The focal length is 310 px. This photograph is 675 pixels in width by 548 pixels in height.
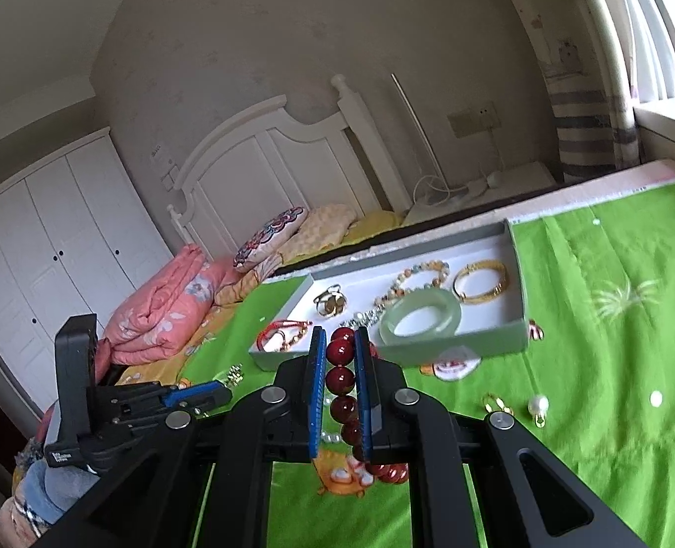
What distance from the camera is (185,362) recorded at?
918mm

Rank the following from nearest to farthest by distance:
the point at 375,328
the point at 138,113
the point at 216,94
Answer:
the point at 375,328
the point at 216,94
the point at 138,113

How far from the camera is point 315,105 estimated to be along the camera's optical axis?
1077mm

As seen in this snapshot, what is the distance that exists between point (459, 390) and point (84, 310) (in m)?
2.366

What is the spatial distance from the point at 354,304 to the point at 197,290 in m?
1.041

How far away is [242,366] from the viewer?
0.382m

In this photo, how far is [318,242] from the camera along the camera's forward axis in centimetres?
105.9

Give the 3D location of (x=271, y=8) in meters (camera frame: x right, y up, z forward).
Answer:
(-0.278, 1.087, 0.877)

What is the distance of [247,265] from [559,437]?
113.6 cm

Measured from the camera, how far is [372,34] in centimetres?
82.6

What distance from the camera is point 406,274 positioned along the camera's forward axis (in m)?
0.363

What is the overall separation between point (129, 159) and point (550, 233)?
2.555 meters

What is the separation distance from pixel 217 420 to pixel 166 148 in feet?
6.639

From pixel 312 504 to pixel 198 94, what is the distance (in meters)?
1.690

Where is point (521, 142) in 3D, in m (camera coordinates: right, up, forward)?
(0.626, 0.439, 0.830)

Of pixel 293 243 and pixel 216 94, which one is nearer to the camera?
pixel 293 243

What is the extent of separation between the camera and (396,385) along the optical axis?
0.269 feet

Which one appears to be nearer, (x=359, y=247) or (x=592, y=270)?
(x=592, y=270)

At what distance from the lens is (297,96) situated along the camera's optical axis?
42.63 inches

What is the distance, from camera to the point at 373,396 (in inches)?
2.95

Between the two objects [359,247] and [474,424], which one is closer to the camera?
[474,424]

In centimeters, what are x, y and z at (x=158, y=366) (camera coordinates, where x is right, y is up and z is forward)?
(-69.8, -37.0, 101.0)

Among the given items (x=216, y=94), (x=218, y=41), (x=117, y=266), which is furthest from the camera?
(x=117, y=266)
